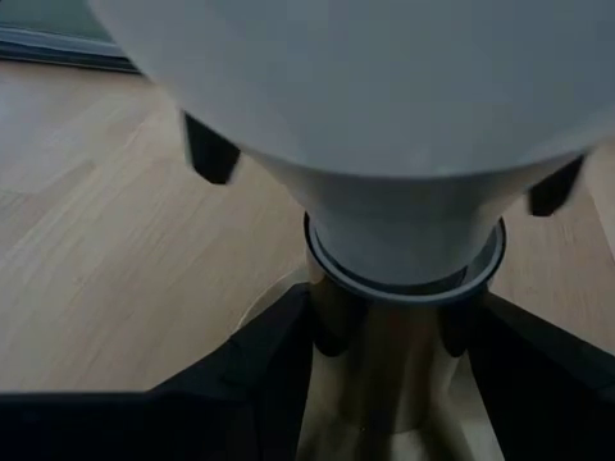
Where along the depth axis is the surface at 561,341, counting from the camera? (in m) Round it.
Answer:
Around 0.07 m.
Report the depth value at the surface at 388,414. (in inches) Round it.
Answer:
It's roughly 4 in from the lens.
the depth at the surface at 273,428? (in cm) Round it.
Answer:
Close to 7 cm.
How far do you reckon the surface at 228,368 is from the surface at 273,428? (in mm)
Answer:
Roughly 14 mm.
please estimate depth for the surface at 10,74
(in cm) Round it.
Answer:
It's about 33 cm away.
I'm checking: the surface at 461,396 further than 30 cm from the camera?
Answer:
nope
